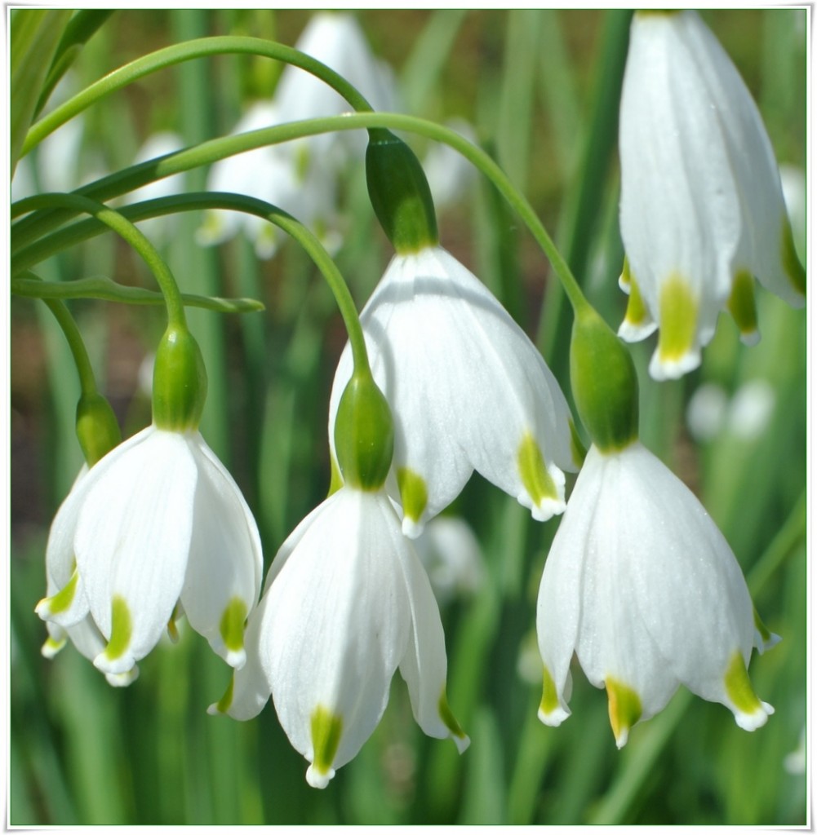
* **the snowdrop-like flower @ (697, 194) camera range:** 4.0 inches
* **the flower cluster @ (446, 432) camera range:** 4.3 inches
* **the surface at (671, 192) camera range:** 4.0 inches
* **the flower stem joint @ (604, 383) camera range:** 4.2 inches
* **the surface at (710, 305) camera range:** 4.0 inches
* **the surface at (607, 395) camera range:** 4.2 inches
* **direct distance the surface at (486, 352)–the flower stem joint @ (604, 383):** 0.3 inches
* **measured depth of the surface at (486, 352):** 4.3 inches
